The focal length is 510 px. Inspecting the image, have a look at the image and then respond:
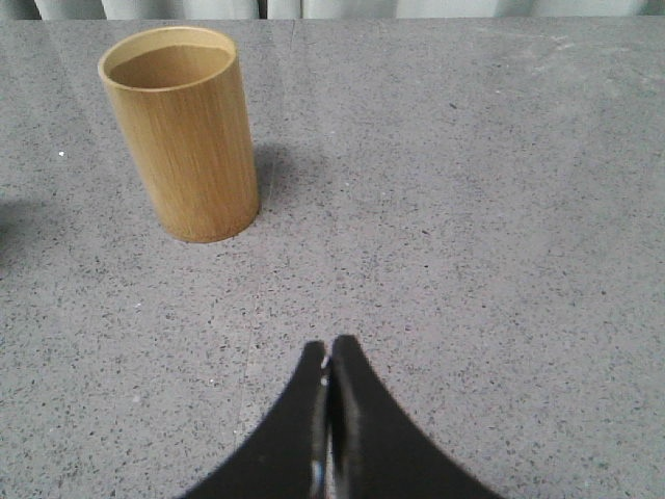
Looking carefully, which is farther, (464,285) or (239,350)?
(464,285)

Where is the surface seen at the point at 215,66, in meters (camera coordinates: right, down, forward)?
(-0.075, -0.113, 0.338)

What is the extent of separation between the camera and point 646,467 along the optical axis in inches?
10.64

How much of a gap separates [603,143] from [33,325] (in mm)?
473

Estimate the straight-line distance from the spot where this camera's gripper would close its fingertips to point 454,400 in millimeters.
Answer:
204

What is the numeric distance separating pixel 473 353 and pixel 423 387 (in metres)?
0.04

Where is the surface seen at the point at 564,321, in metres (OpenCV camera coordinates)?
(0.152, 0.054, 0.332)

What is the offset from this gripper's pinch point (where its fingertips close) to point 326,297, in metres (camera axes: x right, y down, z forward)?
(-0.005, 0.009, 0.232)

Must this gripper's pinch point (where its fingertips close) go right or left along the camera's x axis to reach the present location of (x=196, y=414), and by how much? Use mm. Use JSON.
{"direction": "left", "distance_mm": 79}

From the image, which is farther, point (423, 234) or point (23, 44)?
point (23, 44)

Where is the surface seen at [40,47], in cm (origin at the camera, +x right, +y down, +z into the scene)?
(-33.0, -21.7, 59.0)

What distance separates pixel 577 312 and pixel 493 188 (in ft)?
0.41

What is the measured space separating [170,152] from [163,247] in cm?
9.2

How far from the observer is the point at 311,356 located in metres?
0.10

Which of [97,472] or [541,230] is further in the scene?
[541,230]

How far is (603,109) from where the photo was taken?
0.49 metres

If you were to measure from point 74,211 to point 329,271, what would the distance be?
21.2 cm

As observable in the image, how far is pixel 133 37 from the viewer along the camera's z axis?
1.090 ft

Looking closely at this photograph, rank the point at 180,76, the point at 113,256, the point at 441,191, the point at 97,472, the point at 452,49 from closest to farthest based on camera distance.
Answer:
the point at 97,472, the point at 180,76, the point at 113,256, the point at 441,191, the point at 452,49

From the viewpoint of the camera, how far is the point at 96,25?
24.57 inches

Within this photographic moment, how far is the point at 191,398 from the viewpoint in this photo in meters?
0.30

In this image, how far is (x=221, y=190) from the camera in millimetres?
353

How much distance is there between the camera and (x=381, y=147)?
0.46 metres

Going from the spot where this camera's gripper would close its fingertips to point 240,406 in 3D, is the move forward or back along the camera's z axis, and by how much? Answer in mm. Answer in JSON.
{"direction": "forward", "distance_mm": 180}

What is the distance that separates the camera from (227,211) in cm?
36.9

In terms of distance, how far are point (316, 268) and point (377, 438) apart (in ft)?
0.96

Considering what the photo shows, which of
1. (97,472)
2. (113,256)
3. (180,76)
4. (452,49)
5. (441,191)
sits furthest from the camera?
(452,49)
